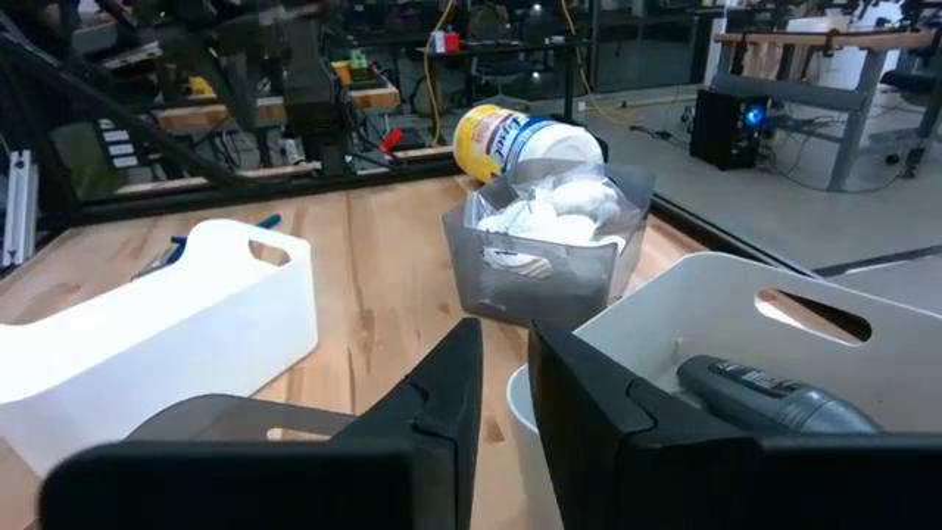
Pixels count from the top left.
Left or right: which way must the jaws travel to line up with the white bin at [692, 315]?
right

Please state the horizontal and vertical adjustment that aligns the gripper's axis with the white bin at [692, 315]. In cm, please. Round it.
right by 14 centimetres, down by 9 centimetres

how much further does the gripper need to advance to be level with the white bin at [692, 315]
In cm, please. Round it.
19 centimetres

